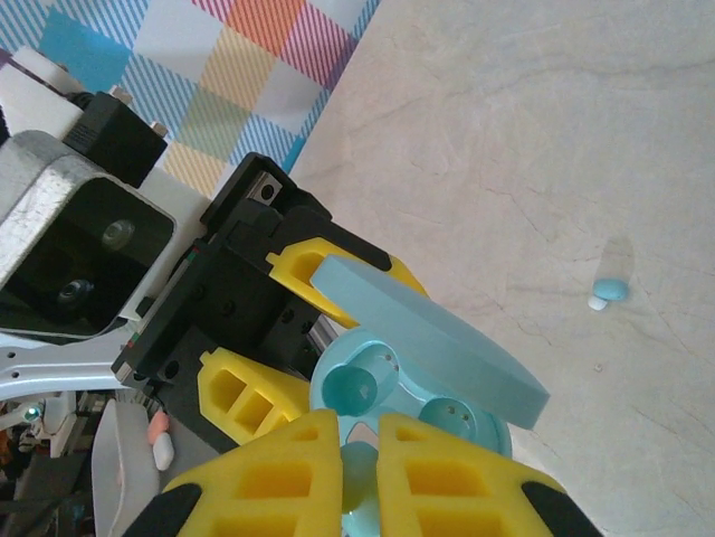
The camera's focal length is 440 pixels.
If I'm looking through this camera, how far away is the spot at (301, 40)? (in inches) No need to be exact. 25 inches.
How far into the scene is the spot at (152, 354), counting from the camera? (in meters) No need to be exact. 0.15 meters.
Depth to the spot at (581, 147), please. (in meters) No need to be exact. 0.36 meters.
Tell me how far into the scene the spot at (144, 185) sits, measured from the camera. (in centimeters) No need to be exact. 13 centimeters.
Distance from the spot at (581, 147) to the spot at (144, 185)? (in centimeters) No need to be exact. 34 centimeters.
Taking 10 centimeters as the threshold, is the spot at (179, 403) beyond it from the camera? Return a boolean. True
